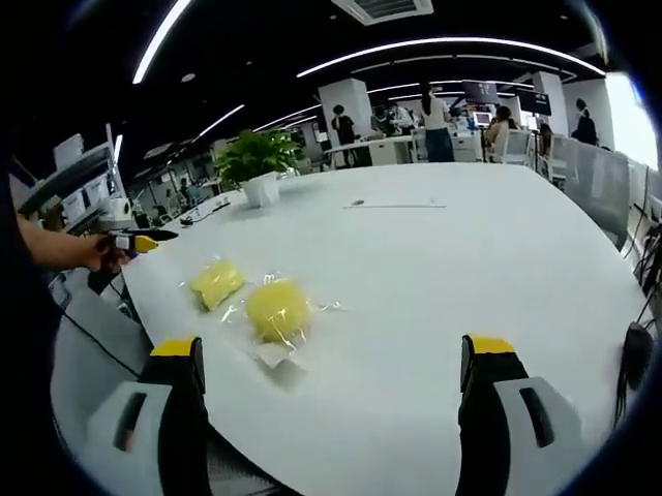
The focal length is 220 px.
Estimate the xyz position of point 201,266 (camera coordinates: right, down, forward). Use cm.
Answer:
(-34.2, 5.7, 49.3)

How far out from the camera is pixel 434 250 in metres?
0.326

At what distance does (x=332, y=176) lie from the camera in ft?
3.602

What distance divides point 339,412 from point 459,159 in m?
3.078

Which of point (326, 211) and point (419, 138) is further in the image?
point (419, 138)

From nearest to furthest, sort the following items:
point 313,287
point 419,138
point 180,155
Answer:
point 313,287, point 419,138, point 180,155

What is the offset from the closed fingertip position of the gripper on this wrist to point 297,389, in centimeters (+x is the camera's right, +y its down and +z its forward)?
(-4.6, 8.7, 5.0)

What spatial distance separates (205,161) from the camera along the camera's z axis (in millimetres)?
5438

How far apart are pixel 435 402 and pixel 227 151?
0.935 metres

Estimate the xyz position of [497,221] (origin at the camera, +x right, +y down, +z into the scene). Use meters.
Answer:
(0.331, -0.045, 0.347)

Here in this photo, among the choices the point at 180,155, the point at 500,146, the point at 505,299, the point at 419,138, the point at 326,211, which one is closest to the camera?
the point at 505,299

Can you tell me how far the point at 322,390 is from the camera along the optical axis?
0.173 m

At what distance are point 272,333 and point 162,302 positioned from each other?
0.349m

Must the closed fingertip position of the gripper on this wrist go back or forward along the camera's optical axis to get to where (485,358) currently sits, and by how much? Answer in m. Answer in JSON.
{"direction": "back", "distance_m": 0.061}

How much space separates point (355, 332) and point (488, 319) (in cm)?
15.4

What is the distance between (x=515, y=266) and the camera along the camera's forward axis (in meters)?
0.233

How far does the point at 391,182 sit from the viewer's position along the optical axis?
2.456 ft

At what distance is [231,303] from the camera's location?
328 mm

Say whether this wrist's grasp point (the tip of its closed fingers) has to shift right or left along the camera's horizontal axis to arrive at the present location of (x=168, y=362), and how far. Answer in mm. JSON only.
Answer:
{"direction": "left", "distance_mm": 83}

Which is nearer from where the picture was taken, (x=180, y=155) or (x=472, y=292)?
(x=472, y=292)

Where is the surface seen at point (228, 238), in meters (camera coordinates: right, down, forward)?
(-0.331, -0.019, 0.636)

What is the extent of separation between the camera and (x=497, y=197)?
0.442m

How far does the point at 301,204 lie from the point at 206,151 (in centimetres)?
689.3

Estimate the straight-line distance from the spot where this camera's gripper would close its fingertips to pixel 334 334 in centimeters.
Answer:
11.6

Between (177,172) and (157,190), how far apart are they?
813 millimetres

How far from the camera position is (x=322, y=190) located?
0.855 meters

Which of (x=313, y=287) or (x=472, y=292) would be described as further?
(x=313, y=287)
